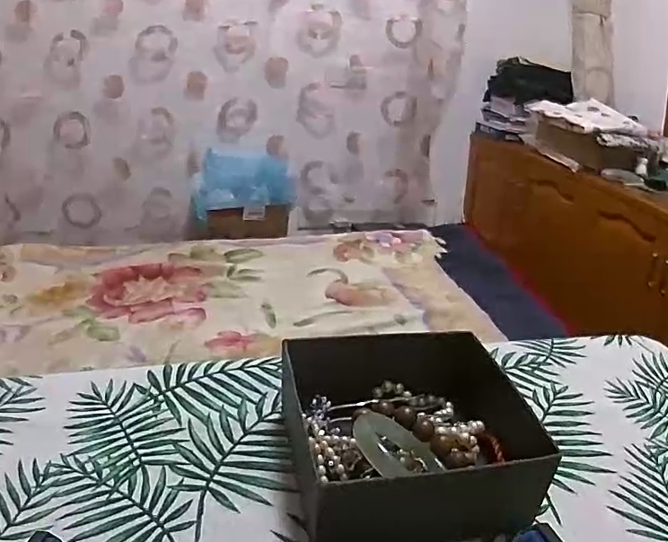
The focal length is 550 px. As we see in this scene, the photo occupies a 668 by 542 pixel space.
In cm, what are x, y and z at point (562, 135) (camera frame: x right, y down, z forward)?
(80.3, -50.7, 180.6)

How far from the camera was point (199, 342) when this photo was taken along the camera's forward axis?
3.242 ft

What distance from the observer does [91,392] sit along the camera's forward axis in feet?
1.191

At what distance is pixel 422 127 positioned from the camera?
7.396 feet

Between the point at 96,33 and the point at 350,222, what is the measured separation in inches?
50.14

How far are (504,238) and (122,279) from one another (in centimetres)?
152.2

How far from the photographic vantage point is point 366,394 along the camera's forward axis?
36.1 cm

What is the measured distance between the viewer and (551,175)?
1874 millimetres

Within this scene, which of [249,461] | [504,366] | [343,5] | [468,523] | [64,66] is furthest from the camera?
[343,5]

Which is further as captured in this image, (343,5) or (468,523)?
(343,5)

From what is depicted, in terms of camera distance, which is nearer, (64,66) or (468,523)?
(468,523)

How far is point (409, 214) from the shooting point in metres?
2.357

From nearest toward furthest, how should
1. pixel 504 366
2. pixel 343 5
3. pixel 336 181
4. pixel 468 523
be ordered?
pixel 468 523
pixel 504 366
pixel 343 5
pixel 336 181

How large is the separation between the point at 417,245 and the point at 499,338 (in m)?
0.500

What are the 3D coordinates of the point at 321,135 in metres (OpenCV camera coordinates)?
(-0.043, -0.548, 2.187)

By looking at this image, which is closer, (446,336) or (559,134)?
(446,336)

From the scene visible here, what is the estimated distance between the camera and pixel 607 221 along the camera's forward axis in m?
1.608

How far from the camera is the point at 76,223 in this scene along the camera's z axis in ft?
6.592

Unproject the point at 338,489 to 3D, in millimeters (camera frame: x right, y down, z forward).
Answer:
(3, 95, 227)

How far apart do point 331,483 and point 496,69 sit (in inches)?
94.10

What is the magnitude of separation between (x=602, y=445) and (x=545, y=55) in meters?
2.360

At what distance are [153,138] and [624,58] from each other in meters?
1.895

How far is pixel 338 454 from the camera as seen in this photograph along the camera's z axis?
0.298 m
